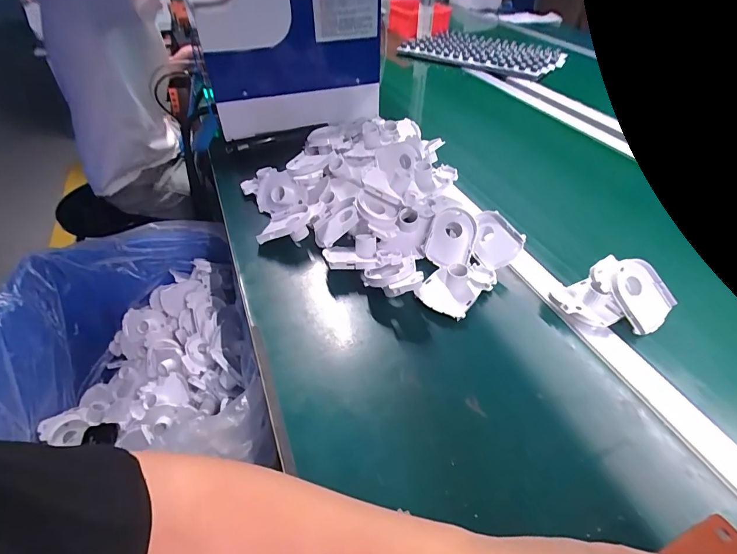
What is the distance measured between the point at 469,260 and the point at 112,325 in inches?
29.53

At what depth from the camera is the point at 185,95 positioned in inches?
60.96

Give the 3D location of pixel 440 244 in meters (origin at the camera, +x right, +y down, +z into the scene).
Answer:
(0.098, -0.044, 0.535)

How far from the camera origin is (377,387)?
399 mm

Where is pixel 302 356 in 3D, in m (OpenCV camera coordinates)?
(-0.073, 0.088, 0.440)

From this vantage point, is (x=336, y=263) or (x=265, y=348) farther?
(x=336, y=263)

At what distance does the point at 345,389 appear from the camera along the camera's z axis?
400 mm

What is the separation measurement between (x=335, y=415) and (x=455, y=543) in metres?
0.165

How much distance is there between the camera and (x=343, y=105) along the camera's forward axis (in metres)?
0.758

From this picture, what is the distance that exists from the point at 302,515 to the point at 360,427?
0.117 m

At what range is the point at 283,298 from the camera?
49.7cm

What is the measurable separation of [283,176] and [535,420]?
0.483m

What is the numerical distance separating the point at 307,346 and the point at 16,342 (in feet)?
1.771

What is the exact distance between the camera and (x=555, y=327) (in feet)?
1.556

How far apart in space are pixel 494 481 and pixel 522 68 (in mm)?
1090

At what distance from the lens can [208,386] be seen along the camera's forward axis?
0.638 meters

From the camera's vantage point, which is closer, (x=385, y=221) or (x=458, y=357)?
(x=458, y=357)

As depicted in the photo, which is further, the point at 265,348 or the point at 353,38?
the point at 353,38

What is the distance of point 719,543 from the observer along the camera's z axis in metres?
0.249

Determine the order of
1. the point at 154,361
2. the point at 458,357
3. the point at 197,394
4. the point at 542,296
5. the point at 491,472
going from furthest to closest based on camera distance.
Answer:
the point at 154,361 > the point at 197,394 > the point at 542,296 > the point at 458,357 > the point at 491,472

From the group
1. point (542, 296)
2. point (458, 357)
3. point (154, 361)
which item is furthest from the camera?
point (154, 361)

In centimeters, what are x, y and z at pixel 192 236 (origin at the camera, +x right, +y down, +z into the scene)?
(-35.7, -8.1, 80.5)

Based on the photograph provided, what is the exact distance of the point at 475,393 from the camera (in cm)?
40.2
